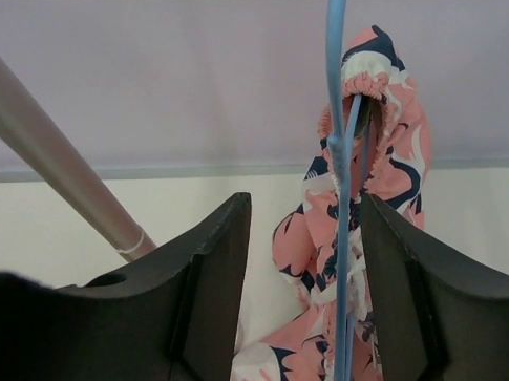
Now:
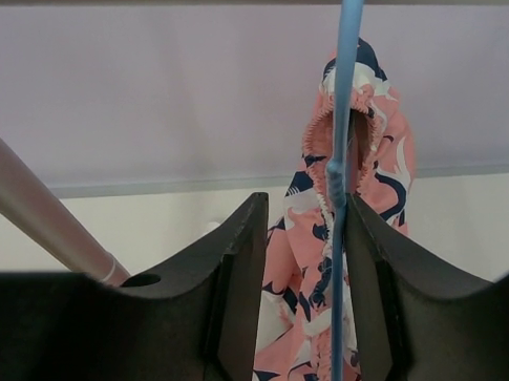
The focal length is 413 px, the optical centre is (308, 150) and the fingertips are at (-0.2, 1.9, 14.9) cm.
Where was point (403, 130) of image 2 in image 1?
[419, 118]
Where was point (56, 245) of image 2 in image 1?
[96, 218]
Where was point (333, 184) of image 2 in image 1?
[336, 157]
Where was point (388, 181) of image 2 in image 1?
[403, 166]
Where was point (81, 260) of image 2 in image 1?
[116, 233]
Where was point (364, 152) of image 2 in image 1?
[379, 138]
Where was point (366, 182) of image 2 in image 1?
[380, 166]
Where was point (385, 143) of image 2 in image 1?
[400, 130]
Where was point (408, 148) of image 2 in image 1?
[424, 136]
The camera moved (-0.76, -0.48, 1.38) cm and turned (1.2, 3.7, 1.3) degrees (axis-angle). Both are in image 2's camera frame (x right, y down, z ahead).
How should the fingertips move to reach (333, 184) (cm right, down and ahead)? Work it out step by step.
Match in image 1: (336, 157)
Lens distortion: small
With the camera's turn undone = (336, 157) rotated by (-1.2, -3.7, -1.3) degrees = (310, 165)
Shift in x = 310 - 333 = -23 px
Pixels from centre = 310 - 308 = 2 px
Depth = (focal length * move right - pixels from centre * move ahead) / shift = (413 * (-0.76) - 2 * 1.38) / (-23) = (-313.88 - 2.76) / (-23) = -316.64 / (-23) = 13.8 cm
Right of the camera = (x - centre x) * depth / focal length = (333 - 308) * 13.8 / 413 = 0.8 cm
Down from the camera = (y - centre y) * depth / focal length = (184 - 150) * 13.8 / 413 = 1.1 cm
Offset = (right, down, depth) - fingertips = (0.8, 1.1, 13.8) - (-0.2, 1.9, 14.9) = (1.0, -0.8, -1.1) cm
Would the fingertips close on that exact spot? maybe
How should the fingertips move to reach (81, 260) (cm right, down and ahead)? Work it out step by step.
Match in image 1: (116, 233)
Lens distortion: too large to triangulate
Estimated depth ~ 21.8 cm
Right of the camera ~ -12.2 cm
Down from the camera ~ 5.9 cm
Offset = (right, down, depth) - fingertips = (-12.2, 5.9, 21.8) - (-0.2, 1.9, 14.9) = (-12.0, 4.0, 6.9) cm
Would the fingertips close on that exact spot? no
